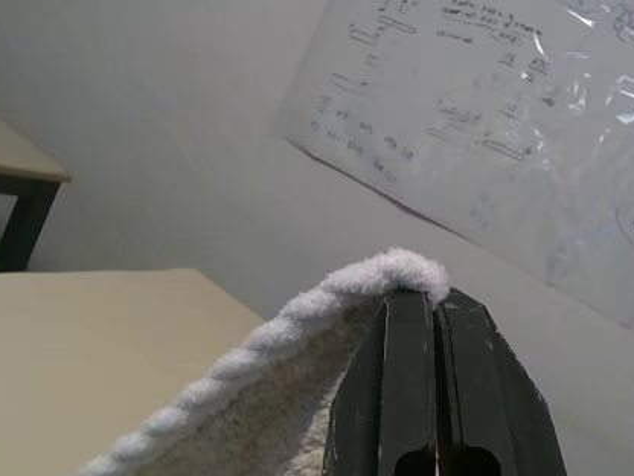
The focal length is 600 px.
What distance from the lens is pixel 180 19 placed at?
1450 mm

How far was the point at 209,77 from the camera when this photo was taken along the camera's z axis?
1423mm

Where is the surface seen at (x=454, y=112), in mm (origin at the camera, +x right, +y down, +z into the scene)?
(271, -245, 1154)

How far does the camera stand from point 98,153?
1599 millimetres

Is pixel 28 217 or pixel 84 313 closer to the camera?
pixel 84 313

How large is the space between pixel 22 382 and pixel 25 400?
0.103ft

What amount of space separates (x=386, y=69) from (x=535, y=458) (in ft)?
3.962

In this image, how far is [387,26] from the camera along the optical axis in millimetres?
1213

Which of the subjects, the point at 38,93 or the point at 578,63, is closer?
the point at 578,63

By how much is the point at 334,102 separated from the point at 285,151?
0.156m

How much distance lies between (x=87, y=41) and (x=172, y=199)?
484mm

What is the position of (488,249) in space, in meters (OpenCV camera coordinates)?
(0.330, 0.022, 1.128)

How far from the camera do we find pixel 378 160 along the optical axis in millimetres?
1232

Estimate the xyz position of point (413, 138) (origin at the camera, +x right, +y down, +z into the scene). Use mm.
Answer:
(196, -200, 1195)

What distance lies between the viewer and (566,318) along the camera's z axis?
1061 millimetres

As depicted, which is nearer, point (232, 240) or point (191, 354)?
point (191, 354)

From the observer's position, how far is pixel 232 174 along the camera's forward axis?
4.621 ft

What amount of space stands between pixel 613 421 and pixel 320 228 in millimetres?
688

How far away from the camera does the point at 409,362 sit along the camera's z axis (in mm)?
93

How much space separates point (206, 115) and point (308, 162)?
0.297 m

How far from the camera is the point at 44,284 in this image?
84.3 centimetres

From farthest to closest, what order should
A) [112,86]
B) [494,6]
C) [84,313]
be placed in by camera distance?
[112,86]
[494,6]
[84,313]

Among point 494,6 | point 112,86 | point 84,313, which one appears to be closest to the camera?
point 84,313
